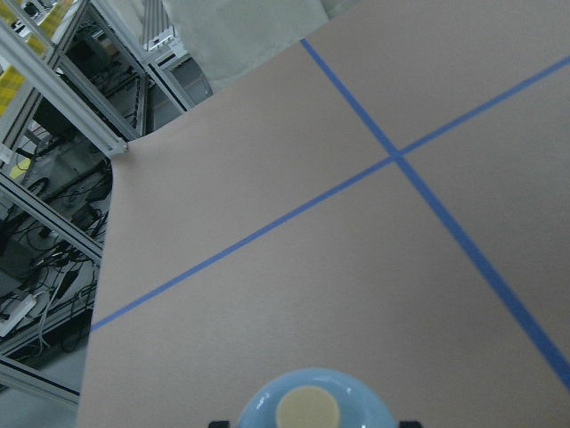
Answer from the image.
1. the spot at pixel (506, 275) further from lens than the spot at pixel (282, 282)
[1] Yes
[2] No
[2]
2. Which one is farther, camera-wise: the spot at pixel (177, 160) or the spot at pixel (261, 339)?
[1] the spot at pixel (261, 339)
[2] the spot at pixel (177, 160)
[2]
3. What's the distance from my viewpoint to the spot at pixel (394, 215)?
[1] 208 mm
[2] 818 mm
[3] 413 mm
[3]
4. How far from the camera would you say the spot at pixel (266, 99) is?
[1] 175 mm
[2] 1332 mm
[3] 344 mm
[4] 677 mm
[4]
